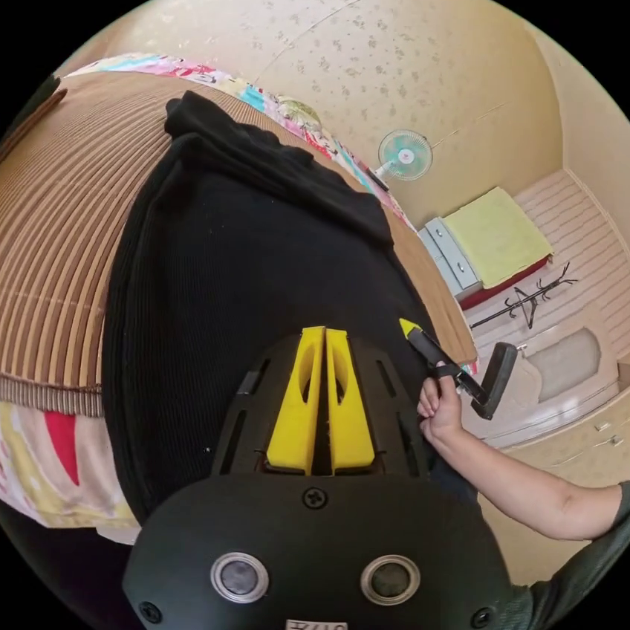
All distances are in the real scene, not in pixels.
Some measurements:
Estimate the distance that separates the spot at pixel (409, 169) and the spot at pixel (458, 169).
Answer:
104 centimeters
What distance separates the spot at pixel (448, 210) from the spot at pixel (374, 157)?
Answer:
141 centimeters
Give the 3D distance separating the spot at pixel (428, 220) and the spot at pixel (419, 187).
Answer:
60 centimeters
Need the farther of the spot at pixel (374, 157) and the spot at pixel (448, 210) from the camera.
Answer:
the spot at pixel (448, 210)
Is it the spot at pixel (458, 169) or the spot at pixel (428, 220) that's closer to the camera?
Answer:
the spot at pixel (458, 169)
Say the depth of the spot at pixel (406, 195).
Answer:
213 centimeters
